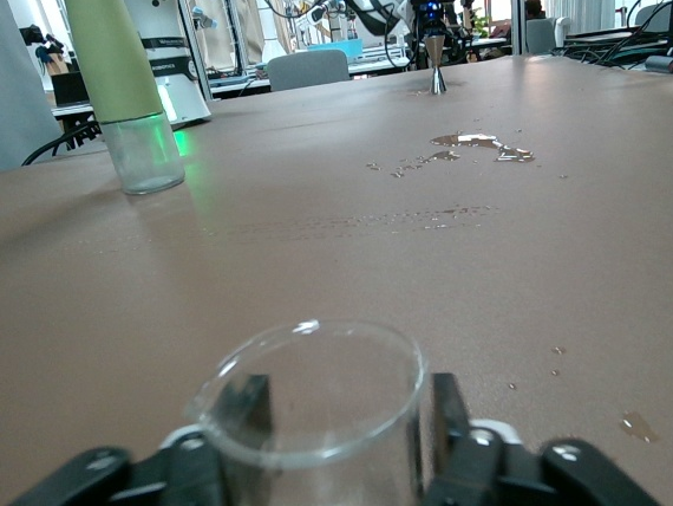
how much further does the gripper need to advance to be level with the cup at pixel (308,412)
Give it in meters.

The fingertips would draw level with the cup at pixel (308,412) after a forward move of 0.011 meters.

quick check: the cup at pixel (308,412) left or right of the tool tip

In this image, the cup at pixel (308,412) sits on the gripper's left.

